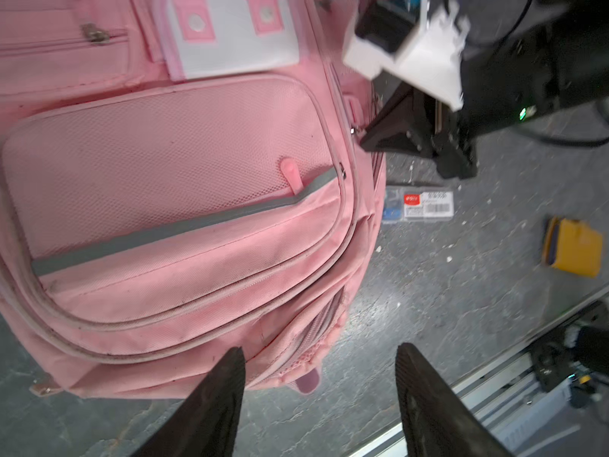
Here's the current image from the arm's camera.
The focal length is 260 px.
- line length the spot at 460,421 to the bag at pixel 174,198: 7.9 in.
- line length the spot at 450,328 to the spot at 519,402: 6.6 in.
- line length the spot at 45,308 to the spot at 170,388: 3.9 in.
- line length the spot at 153,227 to the spot at 496,65: 10.3 in.
- the bag at pixel 174,198 depth from viewpoint: 7.7 in.
- distance from camera to the spot at 153,227: 7.6 in.
